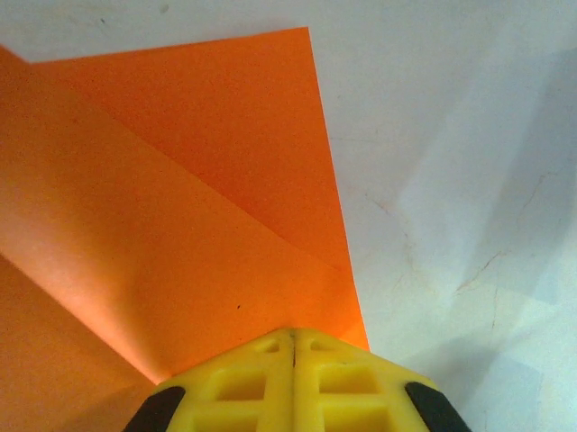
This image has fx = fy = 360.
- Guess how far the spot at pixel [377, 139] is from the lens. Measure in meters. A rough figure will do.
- ~0.10 meters
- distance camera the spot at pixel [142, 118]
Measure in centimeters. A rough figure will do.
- ~7 centimeters
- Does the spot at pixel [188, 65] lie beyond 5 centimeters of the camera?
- yes
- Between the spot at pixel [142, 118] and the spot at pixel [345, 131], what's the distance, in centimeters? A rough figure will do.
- ~5 centimeters
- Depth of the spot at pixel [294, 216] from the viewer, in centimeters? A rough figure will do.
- ~9 centimeters
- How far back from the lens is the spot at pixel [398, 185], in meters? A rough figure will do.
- ~0.11 meters
